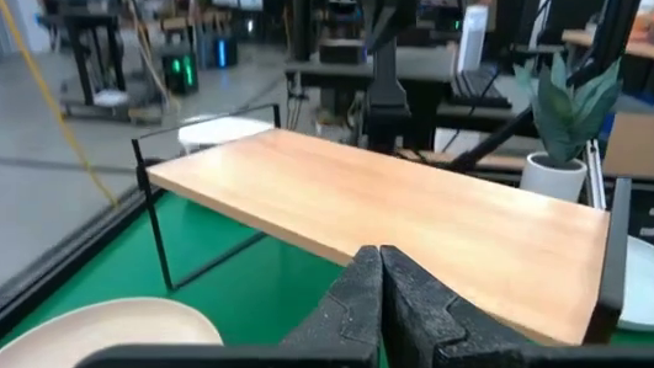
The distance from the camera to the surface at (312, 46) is 1156 mm.
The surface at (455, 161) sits 779 mm from the camera.
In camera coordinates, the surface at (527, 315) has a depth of 217 mm.
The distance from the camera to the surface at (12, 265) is 1896 mm.
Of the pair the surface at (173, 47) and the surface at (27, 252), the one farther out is the surface at (173, 47).
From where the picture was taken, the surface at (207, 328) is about 359 mm away.
